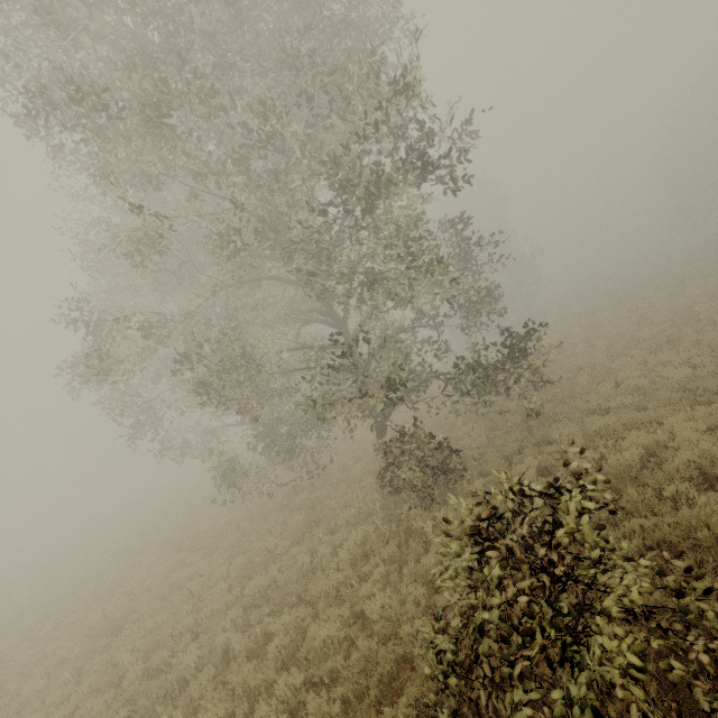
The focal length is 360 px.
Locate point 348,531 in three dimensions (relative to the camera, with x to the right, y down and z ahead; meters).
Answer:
(-0.31, 4.97, 10.35)

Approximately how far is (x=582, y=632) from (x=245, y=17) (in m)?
13.8

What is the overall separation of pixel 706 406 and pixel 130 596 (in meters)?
19.2

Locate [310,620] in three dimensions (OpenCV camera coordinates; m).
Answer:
(-1.07, 5.73, 7.85)

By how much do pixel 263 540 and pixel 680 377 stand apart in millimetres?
13793

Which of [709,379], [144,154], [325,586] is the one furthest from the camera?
[709,379]

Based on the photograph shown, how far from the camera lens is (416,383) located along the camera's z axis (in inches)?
450

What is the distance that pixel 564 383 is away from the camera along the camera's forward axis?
14039mm

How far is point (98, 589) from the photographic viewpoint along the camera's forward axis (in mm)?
15680

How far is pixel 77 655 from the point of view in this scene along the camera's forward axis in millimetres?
10070

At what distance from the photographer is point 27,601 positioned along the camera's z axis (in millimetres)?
17828

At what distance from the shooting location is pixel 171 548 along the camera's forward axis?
1617 cm

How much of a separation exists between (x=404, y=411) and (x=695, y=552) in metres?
16.1

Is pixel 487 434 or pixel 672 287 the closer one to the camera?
pixel 487 434

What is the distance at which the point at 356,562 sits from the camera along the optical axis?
9.12 meters

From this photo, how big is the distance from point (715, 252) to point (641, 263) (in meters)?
13.5

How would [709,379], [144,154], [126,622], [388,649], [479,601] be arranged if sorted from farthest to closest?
[126,622] → [709,379] → [144,154] → [388,649] → [479,601]

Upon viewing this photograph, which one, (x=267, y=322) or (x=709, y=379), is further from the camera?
(x=267, y=322)

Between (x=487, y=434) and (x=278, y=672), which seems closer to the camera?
(x=278, y=672)

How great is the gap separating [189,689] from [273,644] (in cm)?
192

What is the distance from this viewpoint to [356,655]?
579 centimetres

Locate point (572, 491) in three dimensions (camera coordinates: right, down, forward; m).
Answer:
(2.28, 1.42, 3.84)
